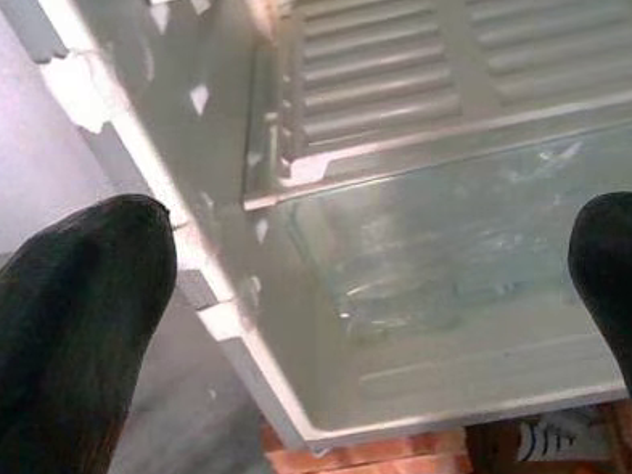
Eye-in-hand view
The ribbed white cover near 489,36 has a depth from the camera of 50.3 cm.
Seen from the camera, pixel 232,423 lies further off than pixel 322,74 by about 36.8 cm.
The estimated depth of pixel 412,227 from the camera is 54.9 cm.
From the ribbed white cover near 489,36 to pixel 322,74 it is 13.8 cm.
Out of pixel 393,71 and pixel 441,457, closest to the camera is pixel 393,71.
